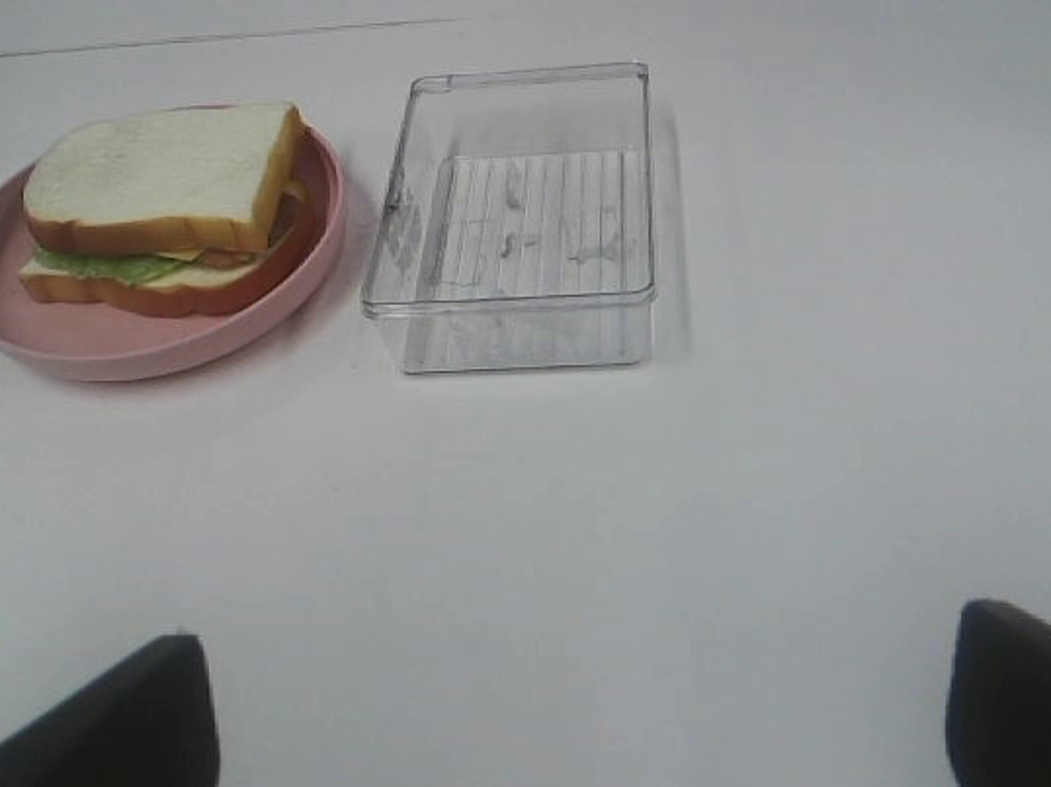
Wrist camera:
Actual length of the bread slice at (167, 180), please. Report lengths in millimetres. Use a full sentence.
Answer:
Physically, the bread slice at (167, 180) is about 137 millimetres in length.
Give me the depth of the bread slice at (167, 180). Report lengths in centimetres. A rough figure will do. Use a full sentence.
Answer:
The bread slice at (167, 180) lies at roughly 50 centimetres from the camera.
